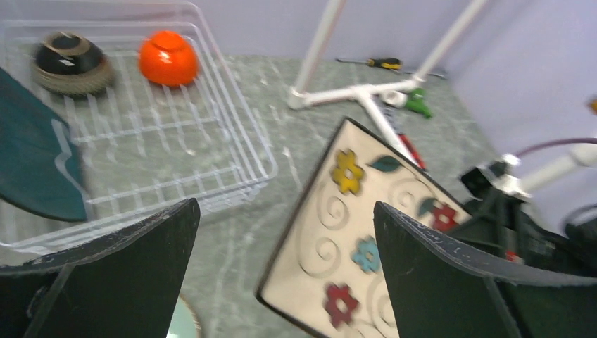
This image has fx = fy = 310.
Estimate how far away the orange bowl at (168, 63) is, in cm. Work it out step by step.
Actual size ~ 9.8 cm
Edges: (149, 80), (187, 42)
Apparent size = sqrt((187 - 149)**2 + (80 - 42)**2) = 54 px
Distance = focal length * actual size / apparent size = 310 * 9.8 / 54 = 56.3 cm
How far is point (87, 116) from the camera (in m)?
0.501
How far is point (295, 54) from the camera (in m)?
0.758
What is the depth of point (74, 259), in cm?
7.5
